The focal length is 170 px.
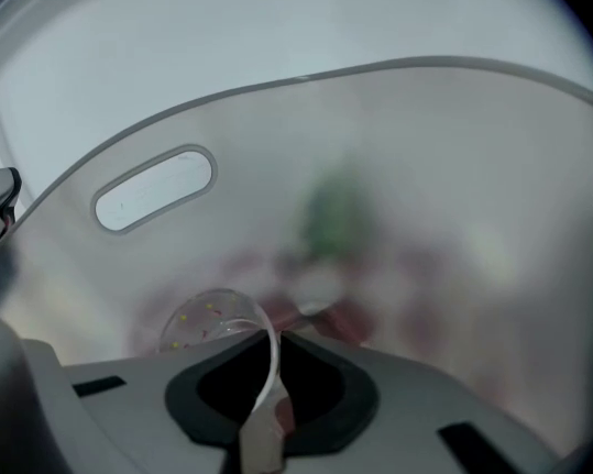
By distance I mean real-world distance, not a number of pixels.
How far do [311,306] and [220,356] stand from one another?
17.5 cm

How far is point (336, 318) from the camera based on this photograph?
20.4cm

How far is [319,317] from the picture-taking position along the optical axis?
0.685ft

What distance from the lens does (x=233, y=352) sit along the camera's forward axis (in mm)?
65

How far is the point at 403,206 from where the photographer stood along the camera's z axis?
244 millimetres

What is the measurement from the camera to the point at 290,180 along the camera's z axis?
250 millimetres

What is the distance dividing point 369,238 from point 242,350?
0.25m

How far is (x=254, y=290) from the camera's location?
0.26 meters

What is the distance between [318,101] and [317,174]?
5.32 inches

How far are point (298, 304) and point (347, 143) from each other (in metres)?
0.28

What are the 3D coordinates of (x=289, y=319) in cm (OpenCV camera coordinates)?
(-0.7, 11.2, 20.9)

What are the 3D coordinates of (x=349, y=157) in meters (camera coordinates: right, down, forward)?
(0.095, -0.140, 0.278)

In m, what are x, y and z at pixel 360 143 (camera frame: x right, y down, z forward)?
(0.119, -0.171, 0.279)

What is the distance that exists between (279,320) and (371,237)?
0.630 ft

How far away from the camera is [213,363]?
53 mm

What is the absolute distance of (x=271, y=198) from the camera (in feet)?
0.81

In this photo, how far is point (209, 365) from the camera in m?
0.05
